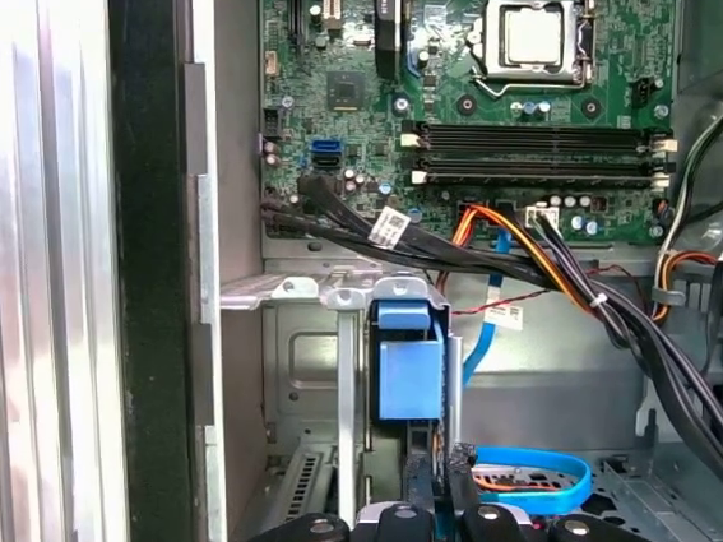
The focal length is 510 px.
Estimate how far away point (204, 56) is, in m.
0.14
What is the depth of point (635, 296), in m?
0.32
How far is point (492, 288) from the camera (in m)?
0.27
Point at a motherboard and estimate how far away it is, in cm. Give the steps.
Pixel: (436, 89)
Edge pixels: (263, 105), (670, 105)
Size in the image = 670 - 263 = 407 px
Physical size ≈ 24.1 cm
Distance from the camera = focal length × physical size / size in the image = 510 × 24.1 / 407 = 30.2 cm
